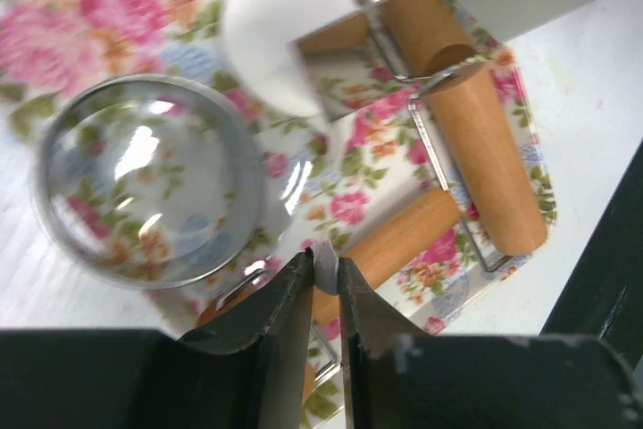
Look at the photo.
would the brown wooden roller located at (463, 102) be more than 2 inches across no
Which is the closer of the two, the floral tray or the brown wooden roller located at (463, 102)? floral tray
